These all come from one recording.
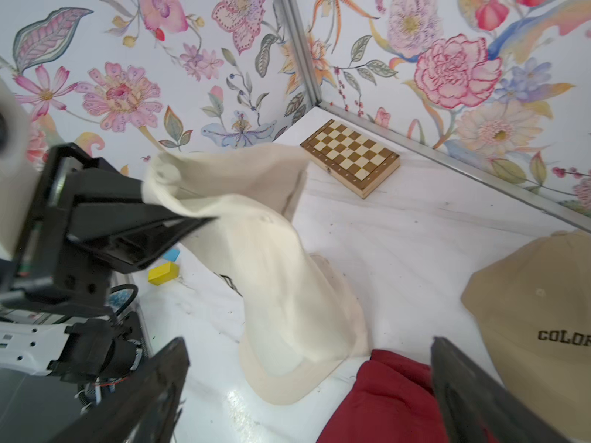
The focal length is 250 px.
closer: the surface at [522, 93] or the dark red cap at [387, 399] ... dark red cap at [387, 399]
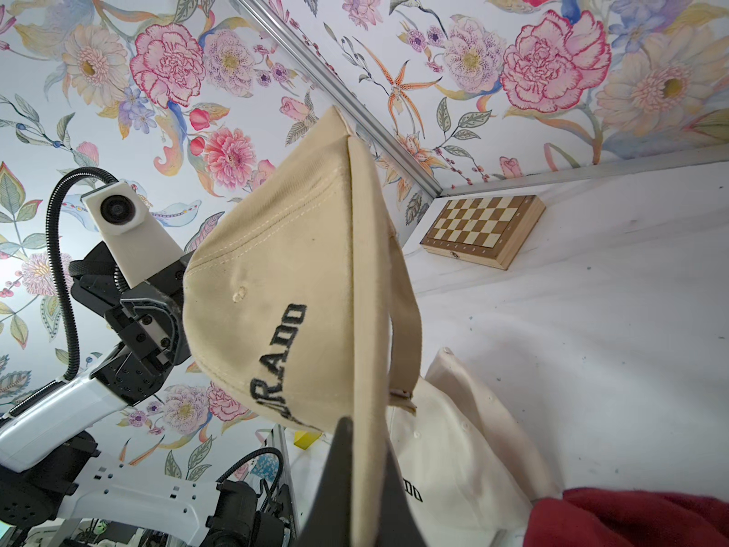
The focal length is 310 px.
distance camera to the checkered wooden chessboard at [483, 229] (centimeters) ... 54
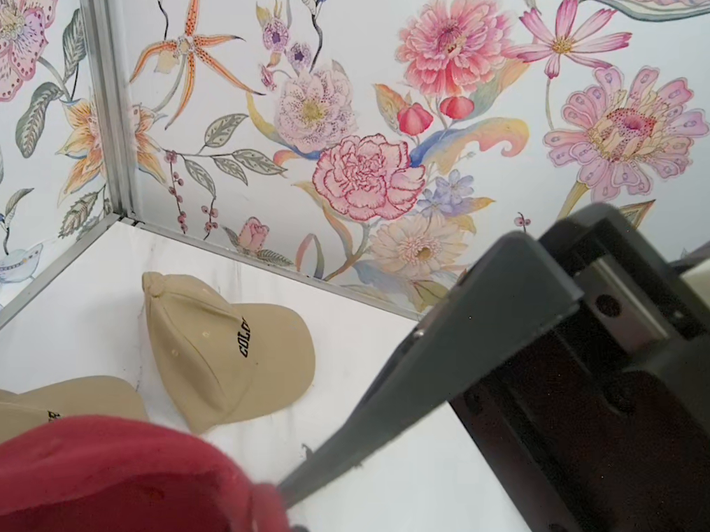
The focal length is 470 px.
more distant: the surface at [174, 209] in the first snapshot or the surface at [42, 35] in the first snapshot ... surface at [42, 35] in the first snapshot
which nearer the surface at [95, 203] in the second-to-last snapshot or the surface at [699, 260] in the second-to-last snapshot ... surface at [95, 203] in the second-to-last snapshot
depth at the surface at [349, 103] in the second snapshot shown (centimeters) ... 78
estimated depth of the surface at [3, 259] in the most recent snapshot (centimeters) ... 60
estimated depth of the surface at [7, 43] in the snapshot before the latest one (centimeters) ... 56
